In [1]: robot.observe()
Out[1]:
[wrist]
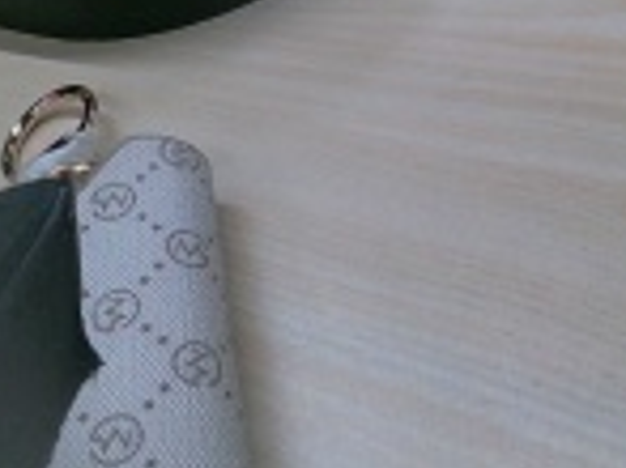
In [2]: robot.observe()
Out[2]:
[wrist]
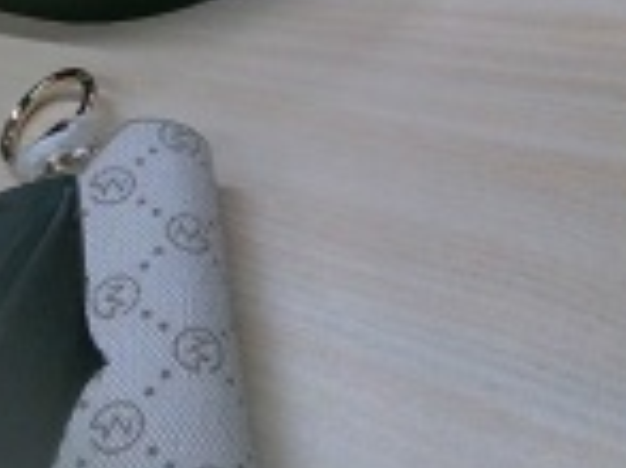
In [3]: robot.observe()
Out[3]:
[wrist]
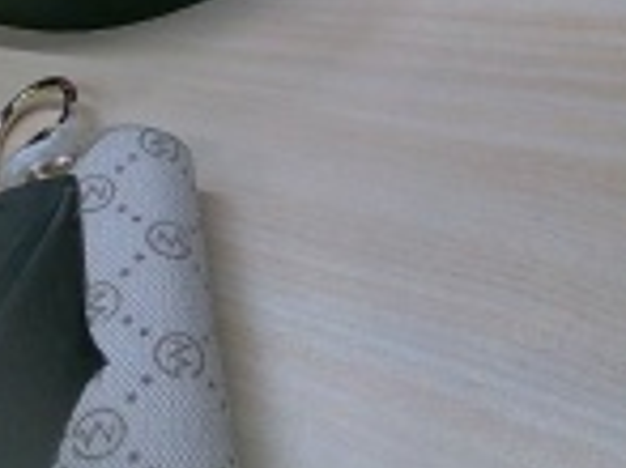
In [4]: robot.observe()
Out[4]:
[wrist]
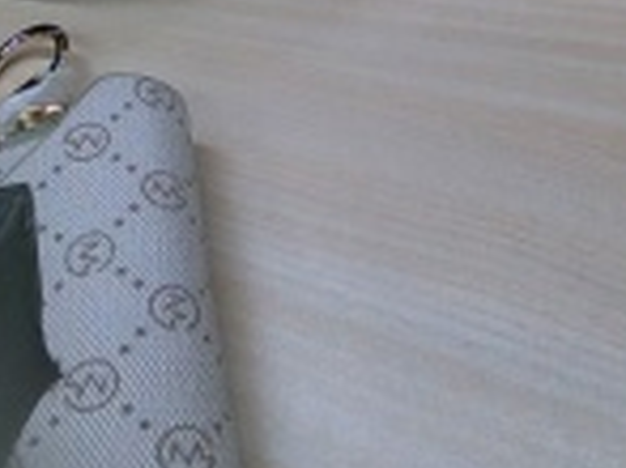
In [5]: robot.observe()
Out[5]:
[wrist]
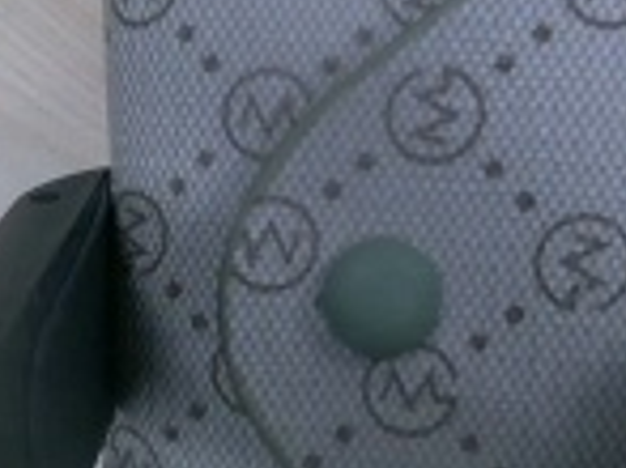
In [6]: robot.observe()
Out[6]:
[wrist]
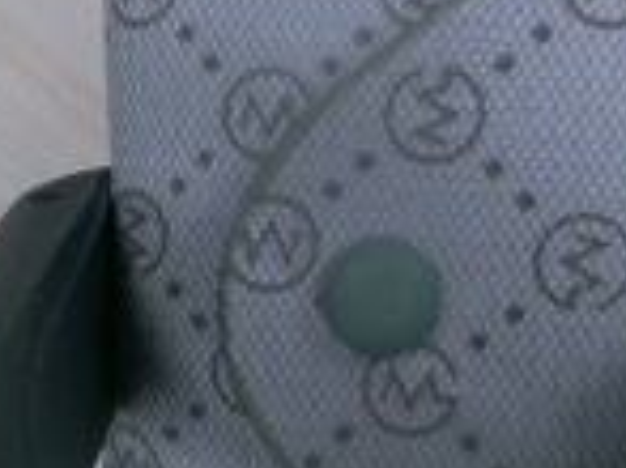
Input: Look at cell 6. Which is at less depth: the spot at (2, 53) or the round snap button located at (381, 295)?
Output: round snap button located at (381, 295)
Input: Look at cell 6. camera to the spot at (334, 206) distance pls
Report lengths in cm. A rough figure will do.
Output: 8
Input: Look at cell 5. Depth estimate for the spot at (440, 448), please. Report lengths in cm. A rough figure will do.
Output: 8
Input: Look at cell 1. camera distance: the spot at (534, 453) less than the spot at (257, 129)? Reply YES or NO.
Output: YES
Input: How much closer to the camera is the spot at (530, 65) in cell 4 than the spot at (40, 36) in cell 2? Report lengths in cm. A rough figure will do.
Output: 6
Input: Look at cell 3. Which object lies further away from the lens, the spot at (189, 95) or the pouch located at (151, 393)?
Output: spot at (189, 95)
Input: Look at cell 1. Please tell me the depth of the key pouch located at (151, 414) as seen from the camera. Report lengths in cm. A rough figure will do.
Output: 15
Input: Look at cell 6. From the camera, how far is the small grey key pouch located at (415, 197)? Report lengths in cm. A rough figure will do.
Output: 8
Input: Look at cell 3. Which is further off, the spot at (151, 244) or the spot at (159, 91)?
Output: spot at (159, 91)
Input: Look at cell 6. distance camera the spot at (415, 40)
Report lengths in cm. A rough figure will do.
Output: 7
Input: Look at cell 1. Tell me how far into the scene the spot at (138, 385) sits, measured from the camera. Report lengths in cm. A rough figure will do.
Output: 15
